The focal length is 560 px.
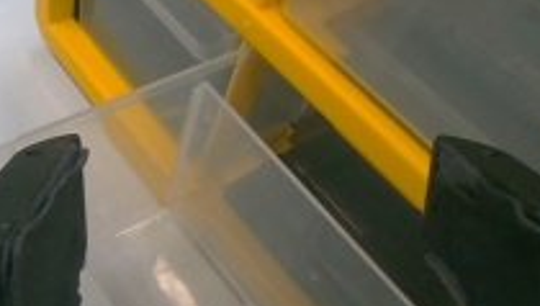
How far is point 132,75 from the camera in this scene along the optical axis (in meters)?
0.266

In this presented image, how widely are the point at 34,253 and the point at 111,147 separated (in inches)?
4.56

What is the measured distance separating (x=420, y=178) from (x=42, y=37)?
0.737ft

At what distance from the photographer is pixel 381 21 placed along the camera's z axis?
0.159m

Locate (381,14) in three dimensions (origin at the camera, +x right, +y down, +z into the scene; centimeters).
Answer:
(3.0, -3.9, 15.8)

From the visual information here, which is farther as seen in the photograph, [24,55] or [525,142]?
[24,55]

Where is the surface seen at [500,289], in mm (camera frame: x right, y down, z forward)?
(33, 20, 86)

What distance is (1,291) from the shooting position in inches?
2.51

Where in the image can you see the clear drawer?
(268,253)

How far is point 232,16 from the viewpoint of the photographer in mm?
190

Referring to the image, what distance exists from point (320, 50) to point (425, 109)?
0.038 m

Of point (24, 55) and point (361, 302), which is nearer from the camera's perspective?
point (361, 302)

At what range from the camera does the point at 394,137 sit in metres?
0.166

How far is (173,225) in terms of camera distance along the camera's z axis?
26.0 cm

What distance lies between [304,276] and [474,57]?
88 millimetres

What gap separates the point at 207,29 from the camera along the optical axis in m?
0.199

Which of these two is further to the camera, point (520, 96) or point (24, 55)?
point (24, 55)

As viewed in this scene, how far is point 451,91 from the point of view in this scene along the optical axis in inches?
6.02
